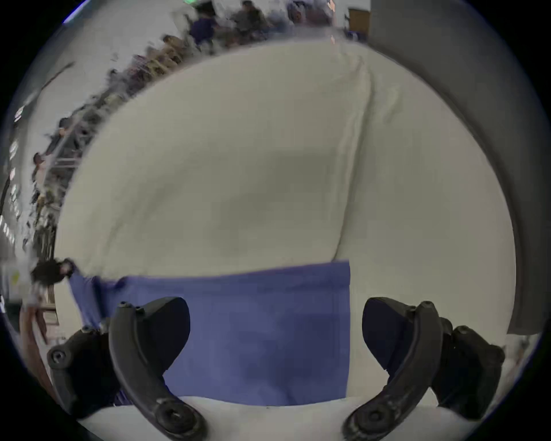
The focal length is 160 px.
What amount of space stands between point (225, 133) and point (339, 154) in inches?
7.37

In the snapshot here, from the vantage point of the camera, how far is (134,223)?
0.697ft

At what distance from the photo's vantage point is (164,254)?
19.3 cm

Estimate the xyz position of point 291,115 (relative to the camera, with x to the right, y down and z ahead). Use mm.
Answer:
(27, -179, 240)

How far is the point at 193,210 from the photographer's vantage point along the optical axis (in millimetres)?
203

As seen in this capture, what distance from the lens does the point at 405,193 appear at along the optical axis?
0.170 metres

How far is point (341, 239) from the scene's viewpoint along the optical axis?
164 mm

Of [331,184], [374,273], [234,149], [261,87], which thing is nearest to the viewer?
[374,273]

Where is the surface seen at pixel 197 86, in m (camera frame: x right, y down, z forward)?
(-0.250, -0.430, 0.366)

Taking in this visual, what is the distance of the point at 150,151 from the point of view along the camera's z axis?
0.273m

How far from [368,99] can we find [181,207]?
40.3cm

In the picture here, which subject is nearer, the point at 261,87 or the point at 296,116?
the point at 296,116

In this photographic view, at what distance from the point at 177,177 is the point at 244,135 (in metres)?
0.128

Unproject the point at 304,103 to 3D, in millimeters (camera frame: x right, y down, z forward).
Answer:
(54, -219, 250)

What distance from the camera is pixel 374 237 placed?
161 millimetres

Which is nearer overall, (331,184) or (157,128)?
(331,184)

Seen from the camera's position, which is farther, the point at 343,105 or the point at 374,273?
the point at 343,105

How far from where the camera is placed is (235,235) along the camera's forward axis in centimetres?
18.9

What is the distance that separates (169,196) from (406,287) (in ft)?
1.123

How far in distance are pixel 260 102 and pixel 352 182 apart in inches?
9.41

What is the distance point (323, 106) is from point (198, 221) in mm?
285

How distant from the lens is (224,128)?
0.251 meters

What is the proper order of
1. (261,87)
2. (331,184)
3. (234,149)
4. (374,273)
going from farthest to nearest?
1. (261,87)
2. (234,149)
3. (331,184)
4. (374,273)
